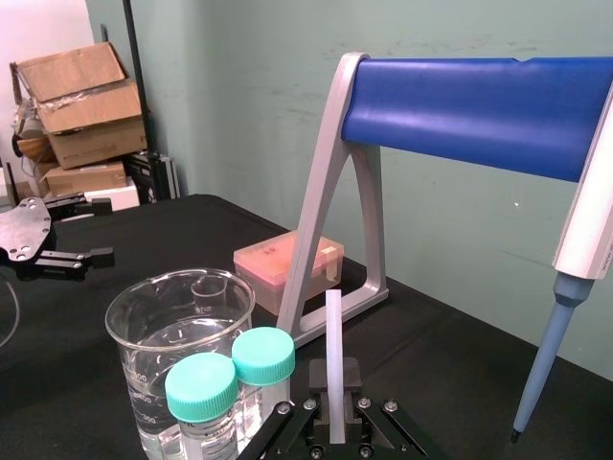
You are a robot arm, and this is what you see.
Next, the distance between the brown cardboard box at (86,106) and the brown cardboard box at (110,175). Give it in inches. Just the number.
11.3
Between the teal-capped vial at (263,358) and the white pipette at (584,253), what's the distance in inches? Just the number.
6.6
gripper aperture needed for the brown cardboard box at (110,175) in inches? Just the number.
3.9
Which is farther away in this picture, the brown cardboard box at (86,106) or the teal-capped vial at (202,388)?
brown cardboard box
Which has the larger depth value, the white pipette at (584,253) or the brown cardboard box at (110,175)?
brown cardboard box
